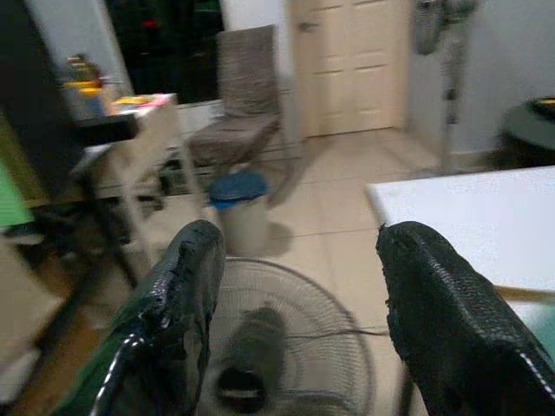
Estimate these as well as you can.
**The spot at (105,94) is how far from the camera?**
Approximately 910 millimetres.

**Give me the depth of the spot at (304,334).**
Approximately 628 millimetres.

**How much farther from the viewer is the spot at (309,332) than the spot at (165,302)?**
Approximately 560 millimetres.

